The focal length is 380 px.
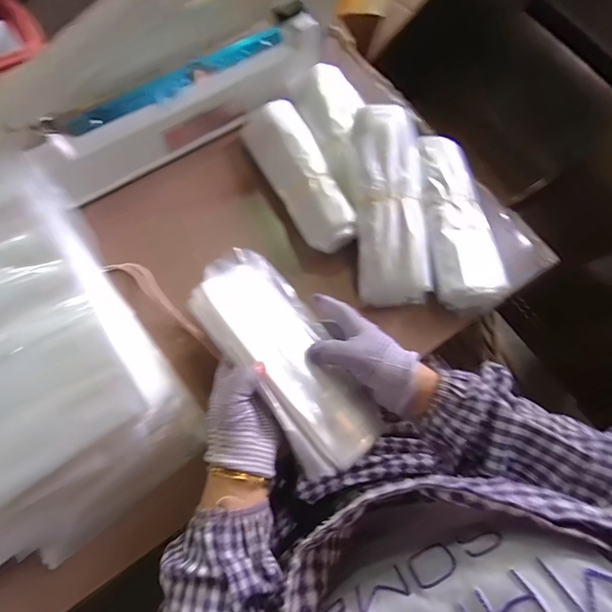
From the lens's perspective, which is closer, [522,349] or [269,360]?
[269,360]

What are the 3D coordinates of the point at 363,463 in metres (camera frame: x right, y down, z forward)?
(0.067, 0.189, 0.445)

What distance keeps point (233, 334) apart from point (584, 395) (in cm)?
69.7

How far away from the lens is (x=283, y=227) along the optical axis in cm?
50.0

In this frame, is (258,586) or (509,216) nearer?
(258,586)

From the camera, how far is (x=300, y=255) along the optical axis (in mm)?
494

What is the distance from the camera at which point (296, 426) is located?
0.352 metres

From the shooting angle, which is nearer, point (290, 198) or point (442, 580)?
point (442, 580)

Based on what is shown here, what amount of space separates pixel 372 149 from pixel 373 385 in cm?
28.1

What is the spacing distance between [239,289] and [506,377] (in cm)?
26.6

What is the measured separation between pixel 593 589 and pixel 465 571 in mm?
54

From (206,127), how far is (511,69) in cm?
55.5

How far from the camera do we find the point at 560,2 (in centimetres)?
67.6

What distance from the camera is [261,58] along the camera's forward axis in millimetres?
514

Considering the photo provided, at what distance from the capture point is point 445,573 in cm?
20.2

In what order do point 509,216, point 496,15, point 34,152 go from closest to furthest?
point 34,152 < point 509,216 < point 496,15

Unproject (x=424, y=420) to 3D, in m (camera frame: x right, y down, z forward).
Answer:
(0.105, 0.104, 0.343)

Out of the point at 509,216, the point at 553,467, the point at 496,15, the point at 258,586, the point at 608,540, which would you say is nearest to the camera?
the point at 608,540

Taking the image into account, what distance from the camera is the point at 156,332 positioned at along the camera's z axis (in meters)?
0.440

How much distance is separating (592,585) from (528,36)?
0.814 m

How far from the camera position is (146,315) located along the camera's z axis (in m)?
0.445

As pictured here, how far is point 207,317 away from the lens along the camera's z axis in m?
0.376

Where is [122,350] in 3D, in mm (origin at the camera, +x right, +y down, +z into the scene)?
(-175, 43, 347)
